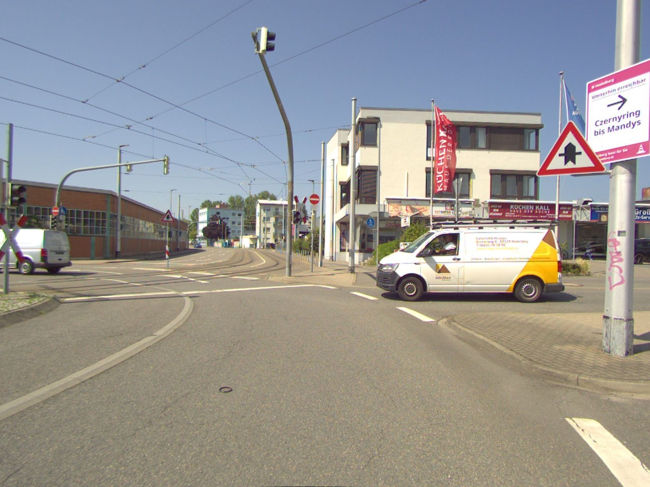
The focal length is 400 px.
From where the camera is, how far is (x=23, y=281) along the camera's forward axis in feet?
43.0

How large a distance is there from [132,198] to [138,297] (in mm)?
36382

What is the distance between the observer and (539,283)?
10.6m

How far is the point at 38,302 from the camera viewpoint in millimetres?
7629

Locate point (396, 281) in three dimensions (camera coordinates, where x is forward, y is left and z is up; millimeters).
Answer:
(10963, -1945, -1007)

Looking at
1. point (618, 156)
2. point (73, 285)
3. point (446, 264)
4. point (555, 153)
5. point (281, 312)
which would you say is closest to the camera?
point (618, 156)

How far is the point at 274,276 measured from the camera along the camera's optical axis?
16965 millimetres

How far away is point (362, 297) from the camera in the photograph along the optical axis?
10.6 m

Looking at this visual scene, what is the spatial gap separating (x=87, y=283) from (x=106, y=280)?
0.93 meters

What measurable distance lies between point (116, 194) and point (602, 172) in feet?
122

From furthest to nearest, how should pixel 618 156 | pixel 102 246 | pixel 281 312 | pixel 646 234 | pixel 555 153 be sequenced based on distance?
pixel 102 246 > pixel 646 234 > pixel 281 312 > pixel 555 153 > pixel 618 156

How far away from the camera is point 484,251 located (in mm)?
10675

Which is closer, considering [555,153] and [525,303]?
[555,153]

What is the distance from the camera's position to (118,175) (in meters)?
35.3

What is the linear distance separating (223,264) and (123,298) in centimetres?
1546

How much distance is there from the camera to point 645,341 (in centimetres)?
632

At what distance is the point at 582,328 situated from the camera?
6.76 meters

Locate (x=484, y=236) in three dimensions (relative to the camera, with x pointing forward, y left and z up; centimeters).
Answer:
(1075, -421, 18)

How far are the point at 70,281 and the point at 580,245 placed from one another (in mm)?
35284

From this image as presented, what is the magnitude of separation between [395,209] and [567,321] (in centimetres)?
2074

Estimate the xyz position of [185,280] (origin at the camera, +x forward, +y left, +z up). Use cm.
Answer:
(1465, 519, -133)

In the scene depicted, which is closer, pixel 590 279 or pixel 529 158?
pixel 590 279

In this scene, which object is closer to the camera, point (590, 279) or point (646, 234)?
point (590, 279)
